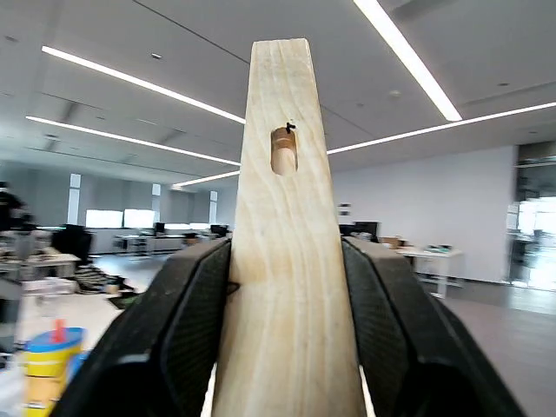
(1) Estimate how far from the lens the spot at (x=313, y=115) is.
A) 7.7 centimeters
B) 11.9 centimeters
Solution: B
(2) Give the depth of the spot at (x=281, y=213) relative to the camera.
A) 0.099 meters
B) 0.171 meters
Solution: A
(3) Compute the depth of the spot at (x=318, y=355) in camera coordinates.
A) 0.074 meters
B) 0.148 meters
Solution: A
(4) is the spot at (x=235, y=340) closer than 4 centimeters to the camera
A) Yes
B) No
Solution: B
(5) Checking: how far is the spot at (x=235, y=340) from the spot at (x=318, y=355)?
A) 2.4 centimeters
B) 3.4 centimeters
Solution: A
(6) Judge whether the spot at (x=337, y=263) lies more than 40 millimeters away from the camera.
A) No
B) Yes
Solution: B
